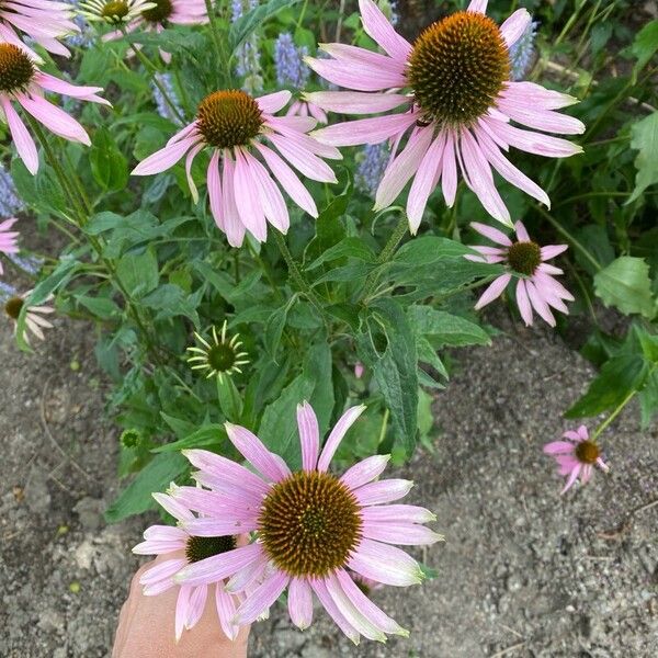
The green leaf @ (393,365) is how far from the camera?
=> About 40.2 centimeters.
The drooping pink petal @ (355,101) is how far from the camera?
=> About 36.7 centimeters.
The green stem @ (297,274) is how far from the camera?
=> About 42.4 centimeters.
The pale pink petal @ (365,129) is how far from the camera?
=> About 36.8 centimeters.
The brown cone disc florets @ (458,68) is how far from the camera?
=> About 36.6 centimeters.
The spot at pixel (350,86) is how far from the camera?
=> About 36.6 centimeters.
